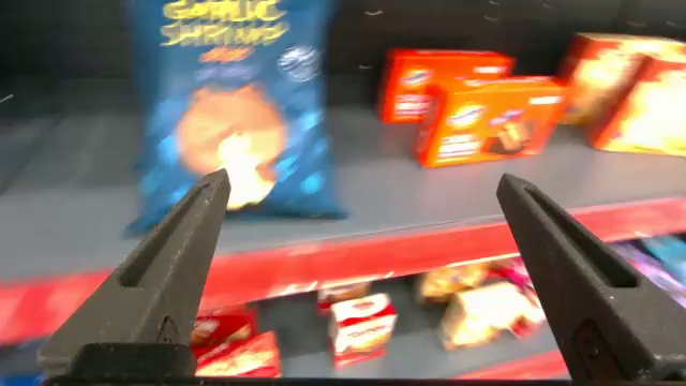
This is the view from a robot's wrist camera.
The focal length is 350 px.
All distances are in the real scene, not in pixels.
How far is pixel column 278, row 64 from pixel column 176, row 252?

24.4 cm

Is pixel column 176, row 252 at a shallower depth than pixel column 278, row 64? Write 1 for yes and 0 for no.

1

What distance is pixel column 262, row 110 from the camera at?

29.0 cm

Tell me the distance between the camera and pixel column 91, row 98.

46.9 cm

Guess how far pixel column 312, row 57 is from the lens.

30.8 cm

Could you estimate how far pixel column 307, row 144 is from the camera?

30.9 cm

